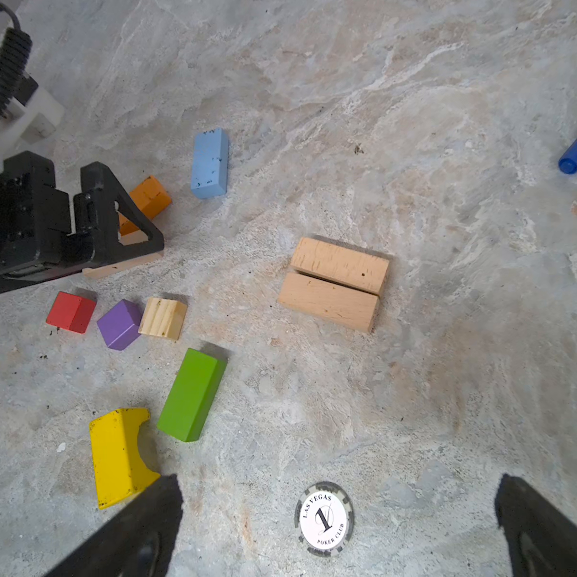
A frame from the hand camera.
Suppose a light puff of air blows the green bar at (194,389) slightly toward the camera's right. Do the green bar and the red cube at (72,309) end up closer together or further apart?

further apart

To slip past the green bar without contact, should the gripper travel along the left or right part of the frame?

right

